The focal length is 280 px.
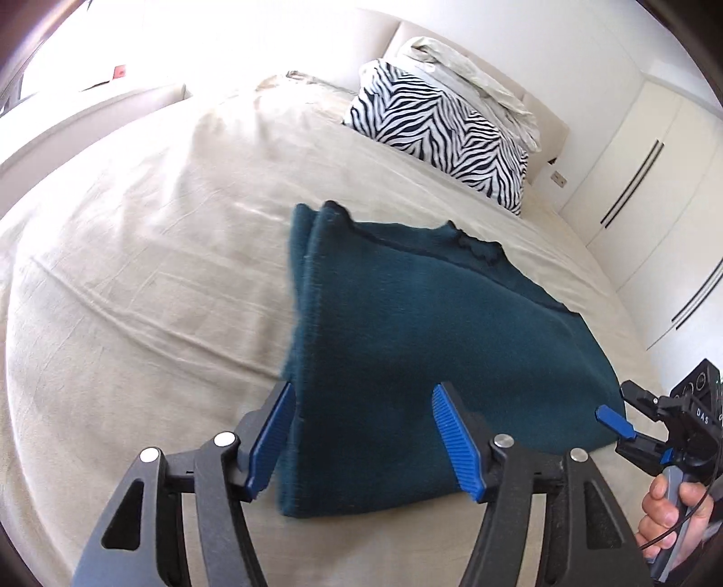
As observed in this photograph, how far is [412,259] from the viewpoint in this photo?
0.273 m

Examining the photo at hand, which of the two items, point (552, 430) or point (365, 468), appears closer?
point (365, 468)

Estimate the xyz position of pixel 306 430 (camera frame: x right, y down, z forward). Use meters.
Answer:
(-0.030, 0.064, 0.139)

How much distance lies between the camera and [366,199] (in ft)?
1.117

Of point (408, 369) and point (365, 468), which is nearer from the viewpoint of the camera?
point (365, 468)

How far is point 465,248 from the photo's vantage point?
0.352 metres

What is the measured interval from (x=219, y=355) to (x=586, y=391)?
41.4cm

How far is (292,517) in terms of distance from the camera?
110mm

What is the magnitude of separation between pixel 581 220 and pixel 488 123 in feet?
5.723

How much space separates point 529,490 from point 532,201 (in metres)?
1.362

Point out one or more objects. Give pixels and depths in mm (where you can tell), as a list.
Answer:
- beige bed sheet (136, 253): 154 mm
- dark teal sweater (420, 325): 220 mm
- crumpled pale blanket (470, 81)
- zebra-print pillow (443, 136): 627 mm

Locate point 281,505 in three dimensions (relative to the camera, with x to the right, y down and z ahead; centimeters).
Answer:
(-4.1, 9.9, 11.3)

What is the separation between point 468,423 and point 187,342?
15.2 centimetres

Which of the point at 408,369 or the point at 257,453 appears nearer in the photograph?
the point at 257,453

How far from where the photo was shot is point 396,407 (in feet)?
0.564

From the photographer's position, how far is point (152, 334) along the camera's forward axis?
13.2 cm

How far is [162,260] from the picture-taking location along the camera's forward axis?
16.3cm

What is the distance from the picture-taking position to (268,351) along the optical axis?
165 mm
